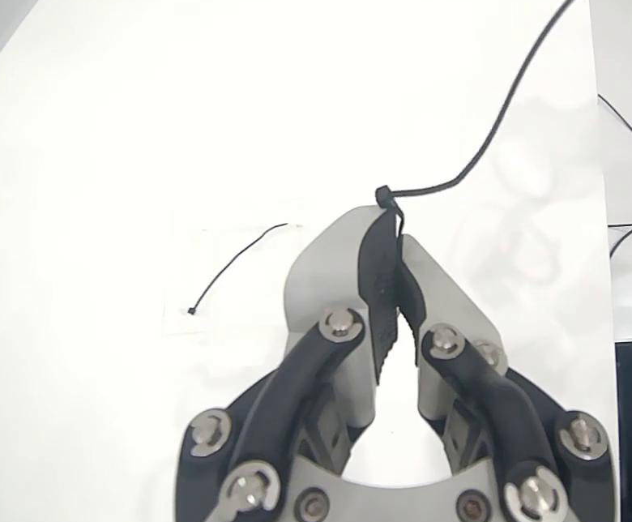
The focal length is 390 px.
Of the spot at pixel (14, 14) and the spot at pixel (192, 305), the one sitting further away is the spot at pixel (14, 14).
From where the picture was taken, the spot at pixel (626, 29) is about 1.158 metres away.
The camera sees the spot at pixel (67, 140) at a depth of 0.353 metres.
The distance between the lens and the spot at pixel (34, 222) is 0.331 metres.
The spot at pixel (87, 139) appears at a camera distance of 0.353 metres.
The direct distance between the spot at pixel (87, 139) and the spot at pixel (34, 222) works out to 0.079 metres.
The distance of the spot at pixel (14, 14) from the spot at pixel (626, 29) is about 2.054 metres.
